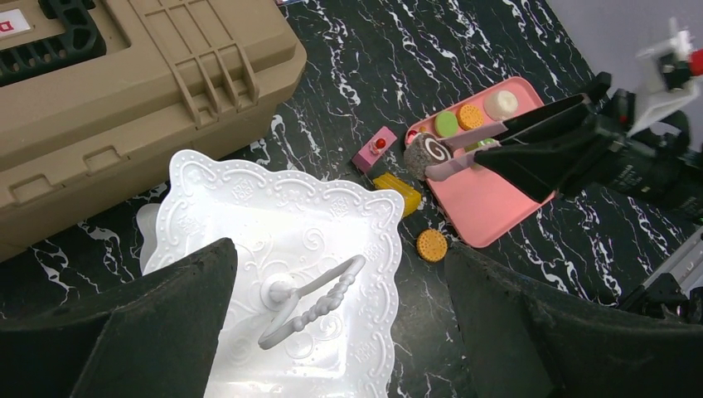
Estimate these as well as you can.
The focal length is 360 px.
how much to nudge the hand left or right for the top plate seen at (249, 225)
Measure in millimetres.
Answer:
left 55mm
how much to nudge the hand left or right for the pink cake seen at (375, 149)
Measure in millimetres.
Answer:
right 45mm
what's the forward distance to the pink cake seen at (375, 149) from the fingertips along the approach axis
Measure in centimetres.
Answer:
30.0cm
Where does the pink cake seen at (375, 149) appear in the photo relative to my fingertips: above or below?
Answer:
above
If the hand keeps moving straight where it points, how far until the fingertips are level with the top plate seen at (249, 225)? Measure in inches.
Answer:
1.7in
